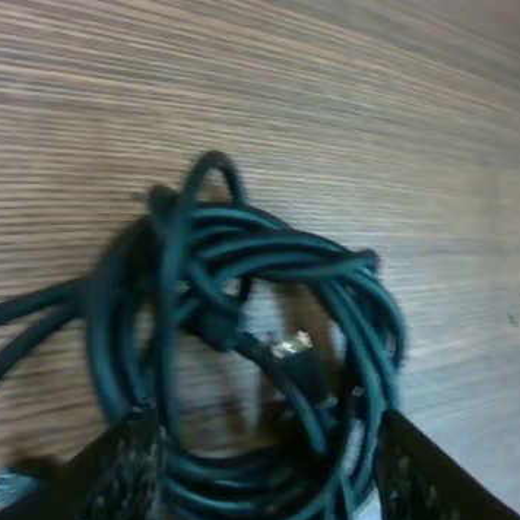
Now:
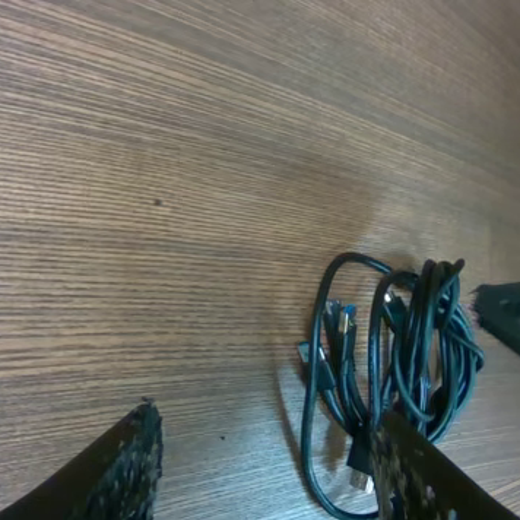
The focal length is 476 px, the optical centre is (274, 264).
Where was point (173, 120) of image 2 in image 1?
[147, 72]
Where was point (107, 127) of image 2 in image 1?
[44, 91]
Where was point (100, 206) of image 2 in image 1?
[46, 213]
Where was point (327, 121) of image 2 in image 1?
[366, 59]
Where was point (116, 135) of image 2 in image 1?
[60, 101]
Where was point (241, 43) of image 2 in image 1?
out of view
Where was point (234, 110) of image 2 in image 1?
[236, 51]
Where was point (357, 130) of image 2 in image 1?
[405, 69]
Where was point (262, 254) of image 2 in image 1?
hidden
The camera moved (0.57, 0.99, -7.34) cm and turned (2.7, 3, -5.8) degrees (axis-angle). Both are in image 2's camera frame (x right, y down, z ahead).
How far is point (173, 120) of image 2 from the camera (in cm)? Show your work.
In image 1: (147, 72)
Lens distortion: small
With the camera's turn undone = (147, 72) rotated by (-2.7, -3, 5.8) degrees = (142, 82)
Shift in y = 82 − 120 = -38 px
Pixels from centre = 82 − 264 = -182 px
Depth = (focal length × move down − pixels from centre × move ahead) ÷ shift = (476 × 0.99 − (-182) × (-7.34)) ÷ (-38) = (471.24 − 1335.88) ÷ (-38) = -864.64 ÷ (-38) = 22.8 cm
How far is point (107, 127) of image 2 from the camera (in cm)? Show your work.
In image 1: (44, 91)
Lens distortion: small
With the camera's turn undone = (44, 91) rotated by (-2.7, -3, 5.8) degrees = (35, 88)
Shift in x = 35 − 107 = -72 px
Pixels from centre = 35 − 274 = -239 px
Depth = (focal length × move right − pixels from centre × move ahead) ÷ shift = (476 × 0.57 − (-239) × (-7.34)) ÷ (-72) = (271.32 − 1754.26) ÷ (-72) = -1482.94 ÷ (-72) = 20.6 cm
